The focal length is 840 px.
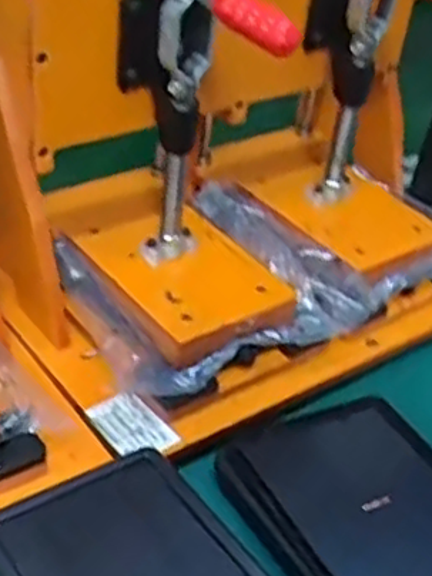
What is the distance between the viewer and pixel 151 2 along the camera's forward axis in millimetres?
512

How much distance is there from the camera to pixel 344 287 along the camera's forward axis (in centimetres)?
59.0

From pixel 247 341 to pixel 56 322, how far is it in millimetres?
131

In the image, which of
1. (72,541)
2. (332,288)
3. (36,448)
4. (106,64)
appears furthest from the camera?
(332,288)

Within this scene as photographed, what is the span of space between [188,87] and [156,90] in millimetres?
27

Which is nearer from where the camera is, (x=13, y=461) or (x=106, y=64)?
(x=13, y=461)

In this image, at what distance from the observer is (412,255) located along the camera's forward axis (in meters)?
0.671

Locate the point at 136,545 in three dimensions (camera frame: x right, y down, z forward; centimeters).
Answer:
(-4.2, 13.7, 43.8)

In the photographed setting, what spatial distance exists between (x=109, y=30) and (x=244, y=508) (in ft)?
0.973

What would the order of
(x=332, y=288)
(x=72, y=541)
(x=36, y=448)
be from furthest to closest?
(x=332, y=288), (x=36, y=448), (x=72, y=541)

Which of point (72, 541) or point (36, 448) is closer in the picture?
point (72, 541)

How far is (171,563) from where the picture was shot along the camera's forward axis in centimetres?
43.0

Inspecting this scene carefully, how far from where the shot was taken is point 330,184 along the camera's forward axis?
0.676 m

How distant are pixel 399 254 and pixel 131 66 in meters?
0.259

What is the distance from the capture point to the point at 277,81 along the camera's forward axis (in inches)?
27.06

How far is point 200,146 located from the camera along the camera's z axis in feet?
2.306

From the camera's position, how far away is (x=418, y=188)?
83.3cm

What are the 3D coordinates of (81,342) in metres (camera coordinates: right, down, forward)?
(-0.092, 0.038, 0.577)

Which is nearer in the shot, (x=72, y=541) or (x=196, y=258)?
(x=72, y=541)

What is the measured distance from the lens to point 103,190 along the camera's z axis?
0.671 meters

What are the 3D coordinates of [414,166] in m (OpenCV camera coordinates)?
(0.192, -0.117, 0.840)

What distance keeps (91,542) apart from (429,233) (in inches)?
15.08

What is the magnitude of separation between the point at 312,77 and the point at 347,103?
0.165 feet
